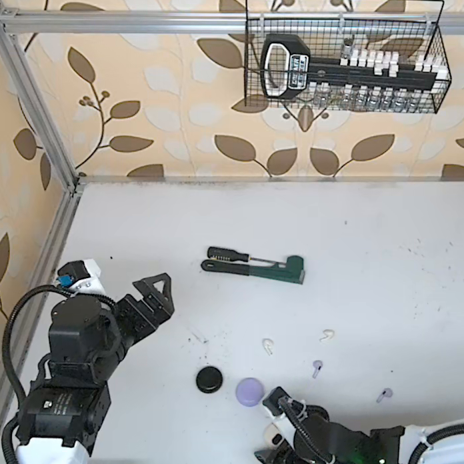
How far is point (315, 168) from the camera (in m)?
1.245
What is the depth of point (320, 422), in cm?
76.7
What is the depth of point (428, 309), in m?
1.000
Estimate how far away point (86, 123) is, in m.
1.135
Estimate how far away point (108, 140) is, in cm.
117.7
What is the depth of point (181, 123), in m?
1.130
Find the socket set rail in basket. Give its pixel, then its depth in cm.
(359, 76), 84.6 cm
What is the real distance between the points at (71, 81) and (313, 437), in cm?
86.3
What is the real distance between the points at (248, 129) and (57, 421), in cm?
78.0
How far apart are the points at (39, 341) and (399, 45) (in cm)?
91.4
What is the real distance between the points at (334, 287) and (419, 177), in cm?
40.9
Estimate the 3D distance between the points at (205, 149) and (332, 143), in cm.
30.7
